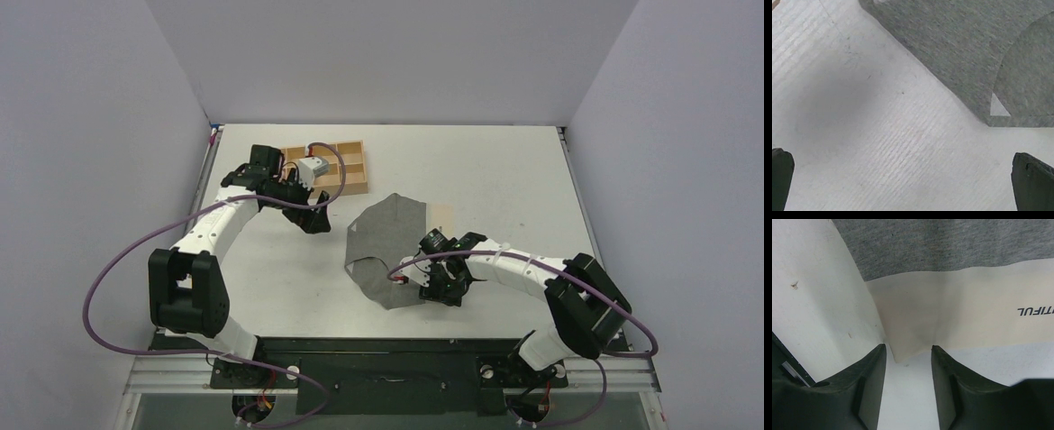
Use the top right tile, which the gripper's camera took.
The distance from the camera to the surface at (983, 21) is 28.1 cm.
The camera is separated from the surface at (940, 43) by 27.5 cm.
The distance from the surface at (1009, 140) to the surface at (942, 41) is 9.5 cm.
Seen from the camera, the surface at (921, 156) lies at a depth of 28.1 cm.
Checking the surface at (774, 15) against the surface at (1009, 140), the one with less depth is the surface at (774, 15).
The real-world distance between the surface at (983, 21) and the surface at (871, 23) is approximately 8.3 cm.
